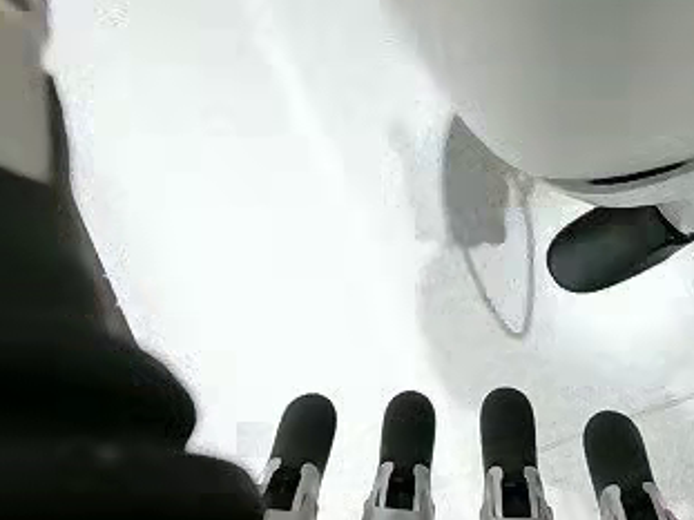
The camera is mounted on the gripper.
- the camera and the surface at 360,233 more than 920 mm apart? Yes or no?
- no
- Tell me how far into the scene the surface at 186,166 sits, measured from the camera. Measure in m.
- 0.566 m
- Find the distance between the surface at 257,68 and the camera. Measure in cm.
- 55.7 cm
